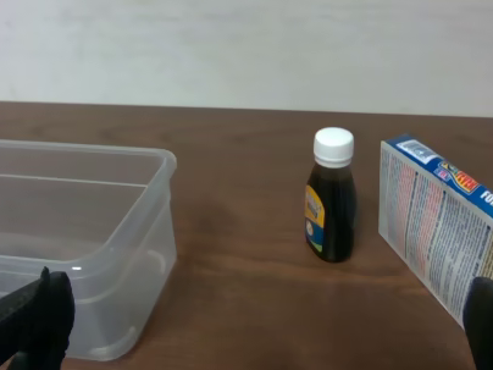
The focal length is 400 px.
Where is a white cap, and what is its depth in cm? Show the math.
Position in the image: (333, 147)
Edges: (333, 127), (333, 167)
Size in pixels = 167 - 127 = 40 px
Physical size ~ 3.1 cm
Distance from the camera = focal length * physical size / size in pixels = 400 * 3.1 / 40 = 31.0 cm
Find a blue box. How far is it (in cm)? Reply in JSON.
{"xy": [492, 248], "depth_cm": 22.7}
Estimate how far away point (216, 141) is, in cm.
53.6
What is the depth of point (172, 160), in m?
0.31
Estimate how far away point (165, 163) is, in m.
0.30
